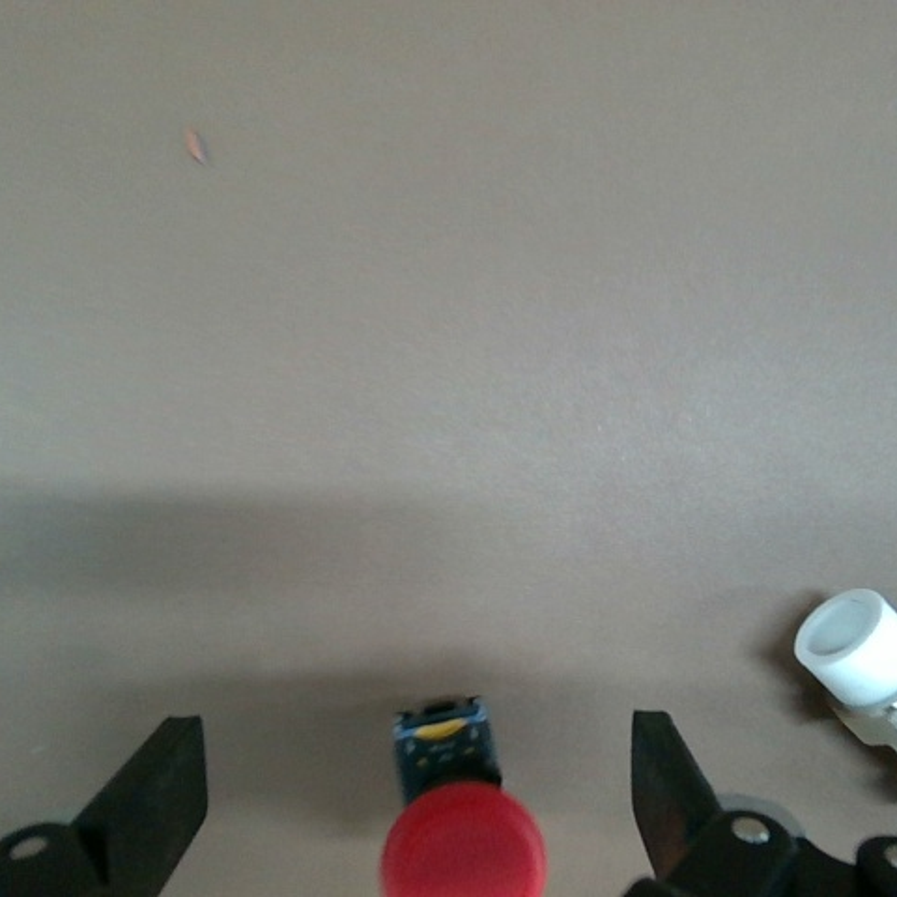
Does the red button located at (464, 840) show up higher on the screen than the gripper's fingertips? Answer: no
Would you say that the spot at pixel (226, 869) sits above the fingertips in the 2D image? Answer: no
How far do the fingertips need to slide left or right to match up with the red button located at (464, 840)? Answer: right: 1.0 centimeters
